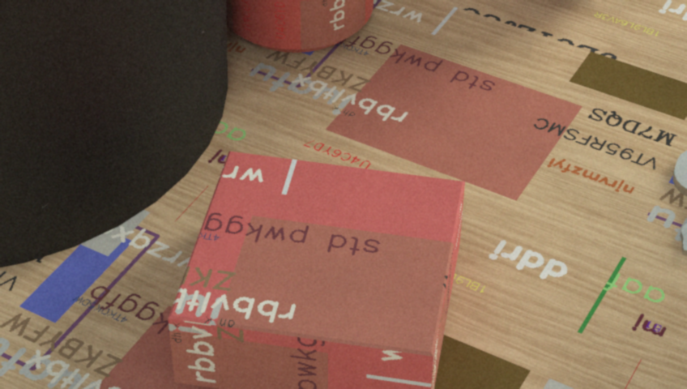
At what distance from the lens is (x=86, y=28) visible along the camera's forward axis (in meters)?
0.440

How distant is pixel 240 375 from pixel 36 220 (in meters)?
0.089

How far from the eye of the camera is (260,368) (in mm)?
438

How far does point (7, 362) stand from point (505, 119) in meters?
0.201

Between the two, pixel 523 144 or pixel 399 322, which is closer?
pixel 399 322

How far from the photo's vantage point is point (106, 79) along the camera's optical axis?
458mm

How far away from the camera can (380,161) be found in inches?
20.72

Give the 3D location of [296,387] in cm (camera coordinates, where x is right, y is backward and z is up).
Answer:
(-1.4, -44.1, -5.8)

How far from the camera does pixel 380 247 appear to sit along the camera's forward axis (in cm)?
45.2

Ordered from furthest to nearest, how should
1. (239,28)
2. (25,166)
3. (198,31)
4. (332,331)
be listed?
(239,28)
(198,31)
(25,166)
(332,331)

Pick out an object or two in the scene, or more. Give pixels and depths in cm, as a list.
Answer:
- box (317,278): 44.2 cm

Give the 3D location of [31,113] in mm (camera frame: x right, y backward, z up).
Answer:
(-94, -448, 25)

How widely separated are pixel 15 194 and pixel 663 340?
0.684 ft

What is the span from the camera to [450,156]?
0.529m

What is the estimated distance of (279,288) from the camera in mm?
439

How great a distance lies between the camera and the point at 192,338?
17.11 inches

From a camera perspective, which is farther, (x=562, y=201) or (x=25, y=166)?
(x=562, y=201)

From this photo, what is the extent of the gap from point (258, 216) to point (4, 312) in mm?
87
